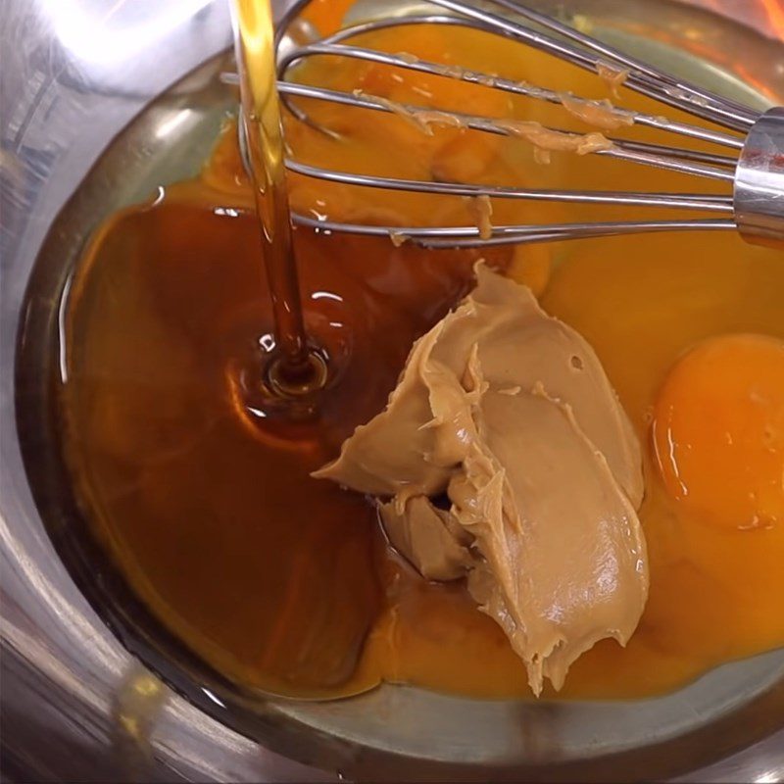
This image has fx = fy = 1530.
To grasp the peanut butter scoop seen at 512,475, what opening width is needed?
Answer:
5.3 centimeters
What depth does the camera see the peanut butter scoop seen at 512,475 at?
Answer:
30.1 centimeters
